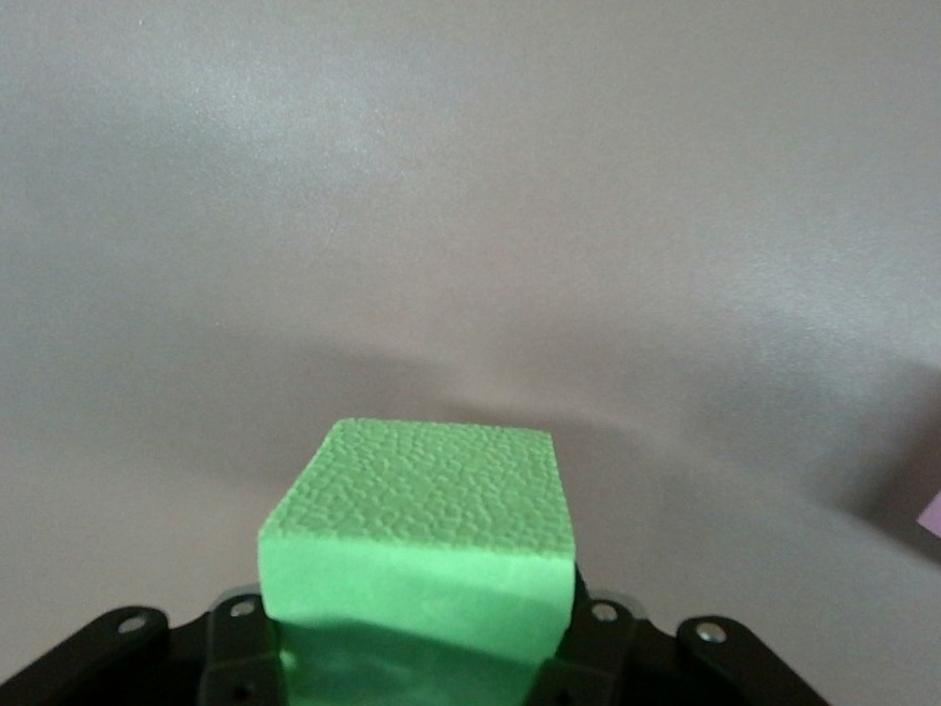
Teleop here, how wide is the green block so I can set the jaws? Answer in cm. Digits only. 5.8
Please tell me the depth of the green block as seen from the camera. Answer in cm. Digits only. 10.6
